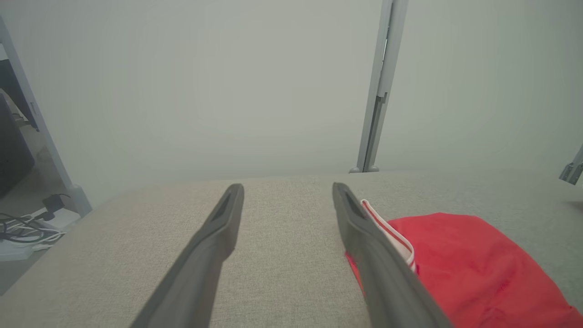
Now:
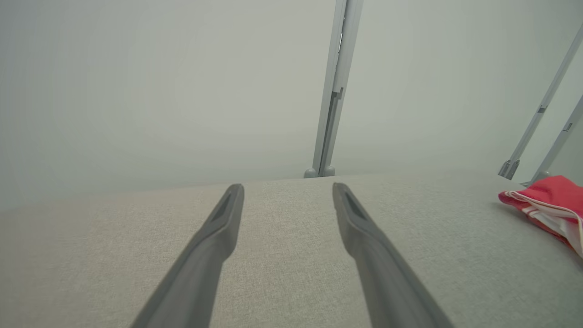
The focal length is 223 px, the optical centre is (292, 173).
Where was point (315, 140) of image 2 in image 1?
[360, 140]
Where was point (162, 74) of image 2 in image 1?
[234, 86]
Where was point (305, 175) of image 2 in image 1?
[349, 172]
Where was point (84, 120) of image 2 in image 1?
[175, 123]
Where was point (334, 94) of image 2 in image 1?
[378, 98]
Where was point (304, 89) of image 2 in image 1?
[350, 95]
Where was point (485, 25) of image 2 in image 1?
[536, 25]
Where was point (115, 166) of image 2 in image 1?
[194, 161]
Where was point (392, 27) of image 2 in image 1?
[436, 33]
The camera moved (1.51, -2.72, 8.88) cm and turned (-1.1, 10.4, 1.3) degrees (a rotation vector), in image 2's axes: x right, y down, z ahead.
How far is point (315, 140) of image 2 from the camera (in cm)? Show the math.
Same point in image 1: (360, 140)
Lens distortion: small
Corrected for the turn = (360, 140) rotated by (1.1, -10.4, -1.3) degrees = (317, 136)
Disparity in y = 136 − 140 = -4 px, too small to triangulate
Estimated depth ≈ 71.5 cm
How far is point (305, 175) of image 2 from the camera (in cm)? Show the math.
Same point in image 1: (349, 172)
Lens distortion: small
Corrected for the turn = (349, 172) rotated by (1.1, -10.4, -1.3) degrees = (307, 167)
Disparity in y = 167 − 175 = -8 px, too small to triangulate
Estimated depth ≈ 76.7 cm
